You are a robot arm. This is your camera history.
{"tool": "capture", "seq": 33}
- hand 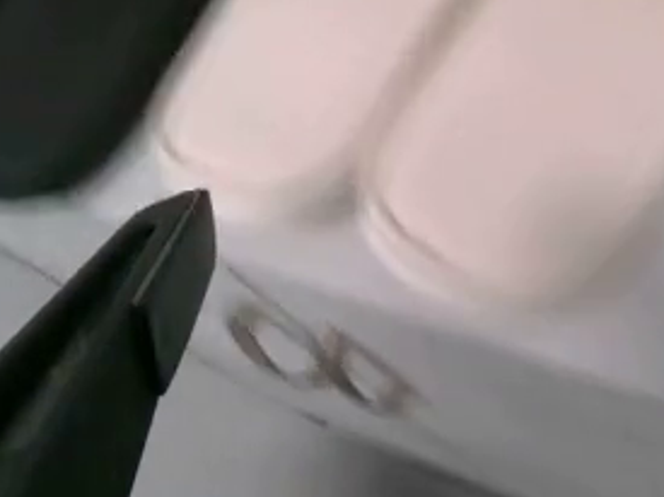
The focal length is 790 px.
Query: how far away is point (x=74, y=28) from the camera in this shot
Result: Maybe 35.6 centimeters.
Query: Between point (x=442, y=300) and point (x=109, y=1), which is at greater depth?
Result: Point (x=109, y=1) lies farther out.
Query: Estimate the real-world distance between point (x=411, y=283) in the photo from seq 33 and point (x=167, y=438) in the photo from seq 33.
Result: Just about 89.2 centimeters.
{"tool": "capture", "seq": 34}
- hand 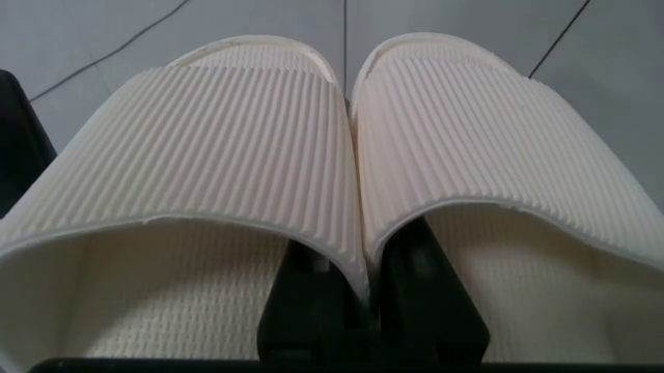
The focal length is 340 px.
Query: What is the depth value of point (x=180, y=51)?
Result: Roughly 89.4 centimeters.
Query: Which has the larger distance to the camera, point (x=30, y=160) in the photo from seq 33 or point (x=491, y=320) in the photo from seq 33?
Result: point (x=30, y=160) in the photo from seq 33
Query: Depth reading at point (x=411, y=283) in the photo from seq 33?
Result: Roughly 26.4 centimeters.
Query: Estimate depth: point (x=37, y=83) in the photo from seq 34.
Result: Roughly 93.0 centimeters.
